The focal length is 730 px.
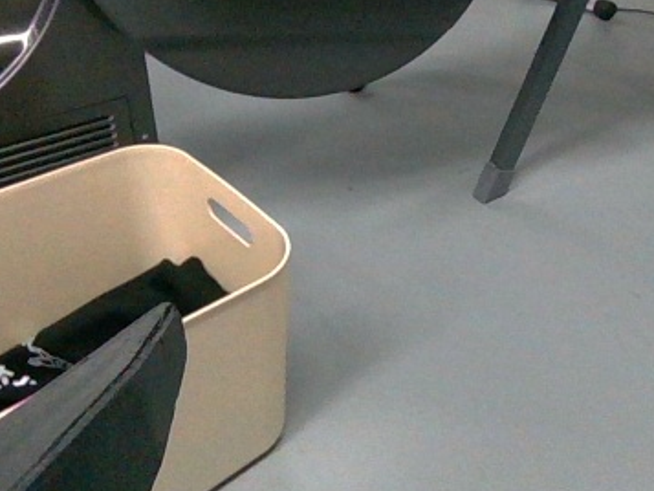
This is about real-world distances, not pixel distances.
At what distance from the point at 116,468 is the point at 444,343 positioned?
0.81 m

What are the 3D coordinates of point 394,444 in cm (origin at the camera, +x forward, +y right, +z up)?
(75.1, 7.0, -20.1)

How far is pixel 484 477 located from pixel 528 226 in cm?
46.8

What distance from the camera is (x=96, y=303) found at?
29.52 inches

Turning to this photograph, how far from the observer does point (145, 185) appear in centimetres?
73.9

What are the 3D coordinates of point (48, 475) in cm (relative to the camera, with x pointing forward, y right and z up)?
(7.3, -2.6, -2.2)

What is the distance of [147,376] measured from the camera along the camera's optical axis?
0.09 metres

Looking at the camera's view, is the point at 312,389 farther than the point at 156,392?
Yes

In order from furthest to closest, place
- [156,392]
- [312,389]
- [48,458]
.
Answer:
[312,389] → [156,392] → [48,458]

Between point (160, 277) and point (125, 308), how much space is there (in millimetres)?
46

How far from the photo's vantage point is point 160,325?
97 mm

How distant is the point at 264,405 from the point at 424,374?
0.25 meters

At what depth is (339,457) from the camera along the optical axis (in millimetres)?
739

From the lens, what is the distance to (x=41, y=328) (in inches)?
29.09

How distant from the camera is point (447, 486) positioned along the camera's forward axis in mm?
705

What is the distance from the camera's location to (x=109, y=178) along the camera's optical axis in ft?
2.37

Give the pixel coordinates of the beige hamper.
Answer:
(217, 301)

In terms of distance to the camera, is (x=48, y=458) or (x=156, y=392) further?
(x=156, y=392)
